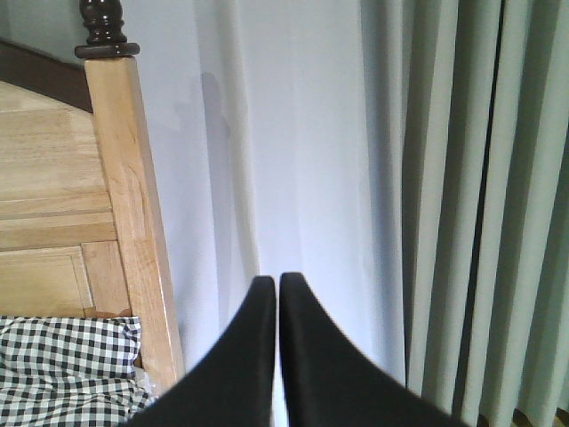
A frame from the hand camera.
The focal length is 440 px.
Which of point [491, 302] and point [188, 150] is the camera farther from? point [491, 302]
Checking: how far is point [188, 150] from point [331, 270], in inches? Roughly is fine. roughly 14 inches
Give me the range from the camera to point [523, 398]. (Unit: inches) Roughly is fine. roughly 47 inches
Could you estimate how far point [331, 270] is from the camera, in inches? Roughly is fine. roughly 34 inches
Depth reading at point [549, 197], in inches? Roughly is fine. roughly 38 inches
